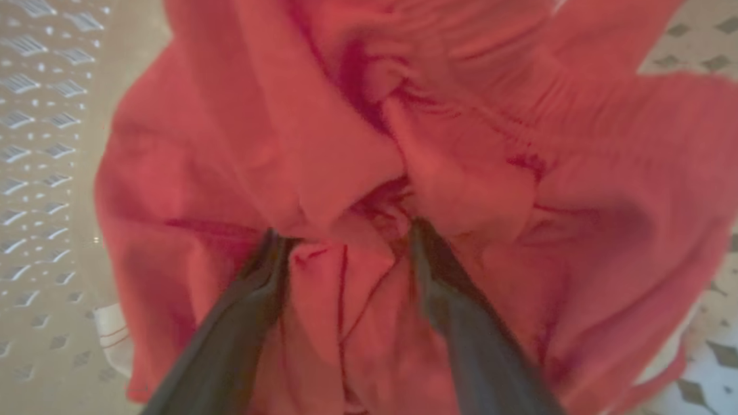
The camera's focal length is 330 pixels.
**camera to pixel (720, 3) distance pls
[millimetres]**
approx. 140 mm

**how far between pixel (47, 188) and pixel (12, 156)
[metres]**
approx. 0.022 m

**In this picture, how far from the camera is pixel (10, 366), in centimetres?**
approx. 12.1 cm

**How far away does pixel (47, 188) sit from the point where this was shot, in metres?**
approx. 0.118 m

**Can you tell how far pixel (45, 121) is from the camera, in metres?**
approx. 0.103 m

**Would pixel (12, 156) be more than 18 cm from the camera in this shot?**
no

